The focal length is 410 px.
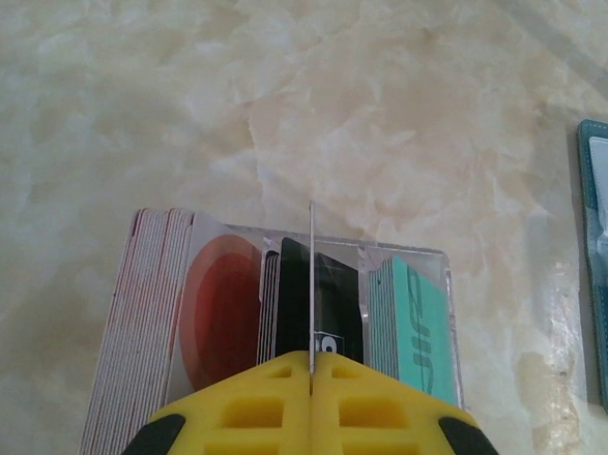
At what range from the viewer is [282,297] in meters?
0.123

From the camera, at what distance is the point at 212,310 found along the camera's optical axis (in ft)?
0.372

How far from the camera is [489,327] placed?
185 millimetres

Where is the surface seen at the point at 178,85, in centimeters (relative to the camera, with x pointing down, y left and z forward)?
(-8.2, 7.3, 23.6)

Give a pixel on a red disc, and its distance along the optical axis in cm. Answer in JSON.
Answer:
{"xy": [220, 316], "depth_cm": 11.5}

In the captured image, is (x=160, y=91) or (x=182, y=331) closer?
(x=182, y=331)

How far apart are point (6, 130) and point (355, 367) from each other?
232 millimetres

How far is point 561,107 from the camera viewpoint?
0.242 metres

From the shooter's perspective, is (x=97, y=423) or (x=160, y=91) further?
(x=160, y=91)

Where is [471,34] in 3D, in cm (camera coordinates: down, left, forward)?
(-12.7, -11.1, 26.5)

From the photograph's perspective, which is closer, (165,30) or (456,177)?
(456,177)

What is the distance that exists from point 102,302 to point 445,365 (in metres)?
0.149

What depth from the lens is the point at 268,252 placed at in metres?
0.132

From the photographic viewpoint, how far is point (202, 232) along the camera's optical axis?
116 millimetres

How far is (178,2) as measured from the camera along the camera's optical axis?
26.4 centimetres

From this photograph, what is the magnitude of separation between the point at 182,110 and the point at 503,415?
0.219 metres

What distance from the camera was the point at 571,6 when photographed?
11.06 inches

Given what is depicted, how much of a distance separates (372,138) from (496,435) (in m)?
0.154
